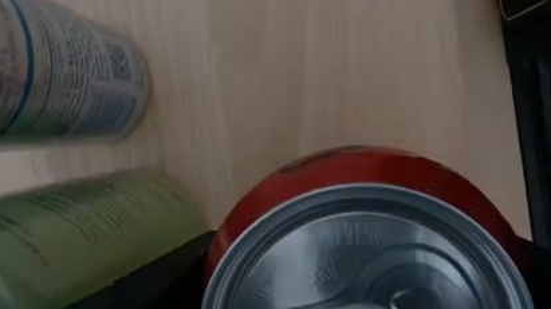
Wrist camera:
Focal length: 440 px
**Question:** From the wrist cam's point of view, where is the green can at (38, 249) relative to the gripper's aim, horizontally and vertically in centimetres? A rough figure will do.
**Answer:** left by 7 cm; up by 1 cm

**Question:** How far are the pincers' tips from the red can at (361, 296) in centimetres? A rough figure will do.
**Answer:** about 3 cm

